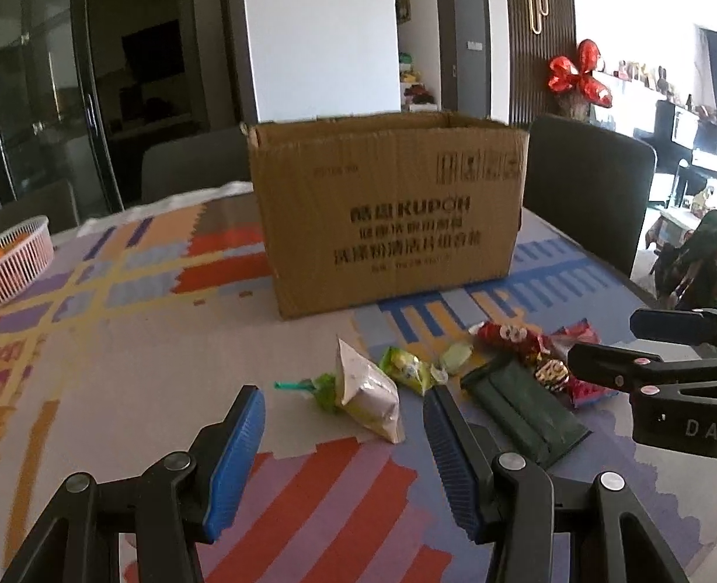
Give me the range from the camera to the spot at x=111, y=381. [centimetres] Digits only. 25.1
Tell me the distance between the spot at x=94, y=174 and the spot at x=622, y=324. [centimetres] Digits only. 190.3
How far does the spot at x=622, y=324 lie from the point of view of this shot in centimetres? Digits only. 27.9
Which is closer to the camera if you compare the spot at x=94, y=174 and the spot at x=75, y=322? spot at x=75, y=322
How much distance separates the camera from the spot at x=458, y=41 in centimetres? Digits only. 285.8
Which is nearer to us in this shot, the spot at x=92, y=430 or the spot at x=235, y=83? spot at x=92, y=430
